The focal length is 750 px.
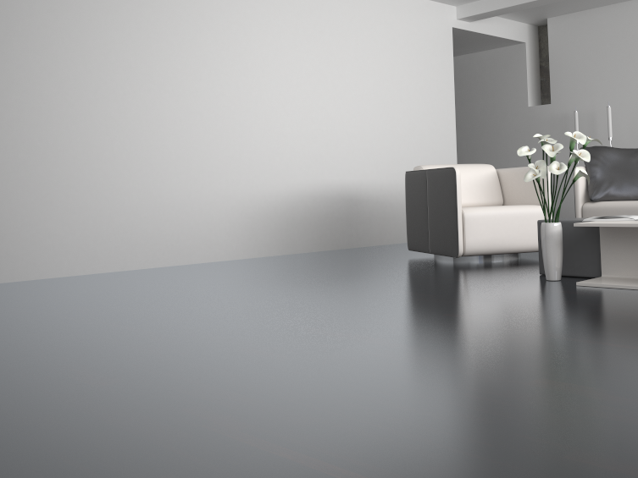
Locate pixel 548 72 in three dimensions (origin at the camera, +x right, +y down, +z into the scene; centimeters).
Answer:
(279, -202, 879)

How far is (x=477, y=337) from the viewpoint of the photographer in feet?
8.34

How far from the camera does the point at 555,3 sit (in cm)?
775

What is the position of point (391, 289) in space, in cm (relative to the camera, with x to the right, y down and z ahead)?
(38, 26, 387)

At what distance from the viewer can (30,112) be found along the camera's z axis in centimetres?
496

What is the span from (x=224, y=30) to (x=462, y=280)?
9.90ft

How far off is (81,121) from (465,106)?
220 inches

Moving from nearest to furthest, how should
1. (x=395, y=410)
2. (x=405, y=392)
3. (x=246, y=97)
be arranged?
(x=395, y=410) → (x=405, y=392) → (x=246, y=97)

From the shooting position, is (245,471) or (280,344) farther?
(280,344)

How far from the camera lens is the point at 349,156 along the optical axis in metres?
6.83

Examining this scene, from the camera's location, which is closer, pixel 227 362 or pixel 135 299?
pixel 227 362

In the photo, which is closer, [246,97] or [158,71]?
[158,71]

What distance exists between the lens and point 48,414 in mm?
1862

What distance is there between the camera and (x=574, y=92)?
825 centimetres

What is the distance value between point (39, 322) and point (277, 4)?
3.88 meters

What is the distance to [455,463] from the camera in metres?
1.41

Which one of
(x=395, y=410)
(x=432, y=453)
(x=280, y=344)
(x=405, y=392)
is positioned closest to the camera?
(x=432, y=453)

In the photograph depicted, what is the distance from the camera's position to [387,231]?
7.18 m

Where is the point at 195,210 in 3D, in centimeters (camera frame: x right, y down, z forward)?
(-94, -23, 579)

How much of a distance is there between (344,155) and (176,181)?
174 cm

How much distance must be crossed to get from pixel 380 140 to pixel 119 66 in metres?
2.68

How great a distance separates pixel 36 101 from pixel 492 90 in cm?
584

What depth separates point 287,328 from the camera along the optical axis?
287cm
